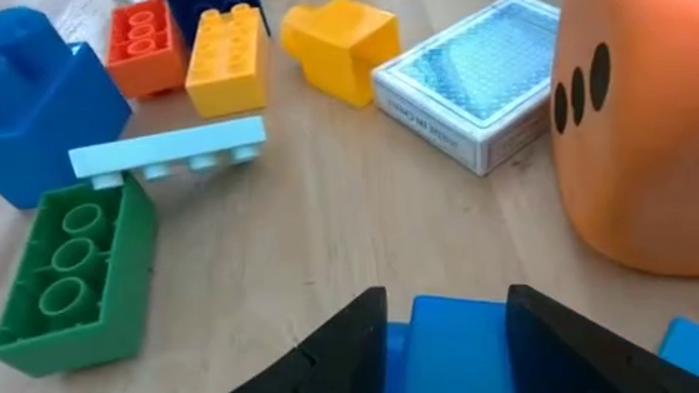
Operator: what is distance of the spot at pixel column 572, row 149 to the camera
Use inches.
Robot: 5.6 inches
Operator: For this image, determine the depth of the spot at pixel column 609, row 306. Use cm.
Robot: 13.6 centimetres
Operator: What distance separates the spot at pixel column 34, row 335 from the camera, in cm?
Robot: 15.2 centimetres
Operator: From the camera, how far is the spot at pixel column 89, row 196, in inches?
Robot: 7.2 inches
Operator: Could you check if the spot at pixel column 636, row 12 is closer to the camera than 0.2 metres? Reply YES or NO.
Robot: YES
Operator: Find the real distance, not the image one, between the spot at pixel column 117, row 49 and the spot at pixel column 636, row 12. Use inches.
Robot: 9.4 inches
